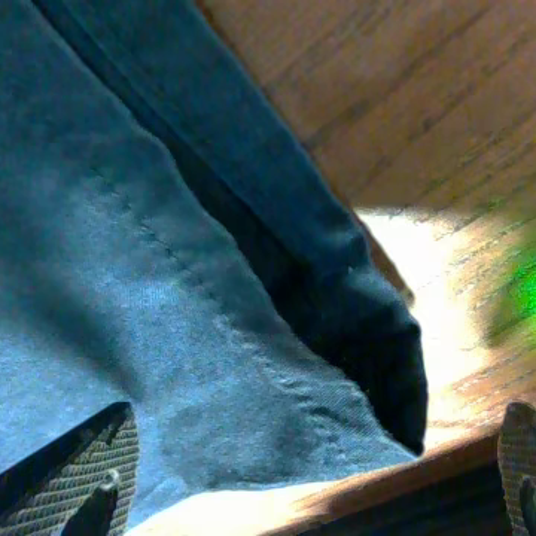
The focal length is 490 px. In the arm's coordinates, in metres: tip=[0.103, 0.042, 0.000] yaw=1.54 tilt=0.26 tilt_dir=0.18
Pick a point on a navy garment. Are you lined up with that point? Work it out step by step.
Navy garment: at (107, 250)
Going straight down, the gripper lands at: (316, 443)
Gap right in the picture ≈ -0.032 m
Gap up in the picture ≈ 0.041 m
Picture right, in the arm's axes = (cos(yaw), sin(yaw)) = (cos(1.54), sin(1.54)) = (0.031, 1.000)
Picture up, in the arm's axes = (-sin(yaw), cos(yaw)) = (-1.000, 0.031)
Move = gap right * picture right + gap up * picture up = -0.032 * (0.031, 1.000) + 0.041 * (-1.000, 0.031) = (-0.042, -0.031) m
Target = tip + move = (0.103, 0.042) + (-0.042, -0.031) = (0.061, 0.011) m
Distance to move = sqrt((-0.042)^2 + (-0.031)^2) = 0.052 m
Lined up (within 0.02 m)? 0.052 >= 0.02, so no
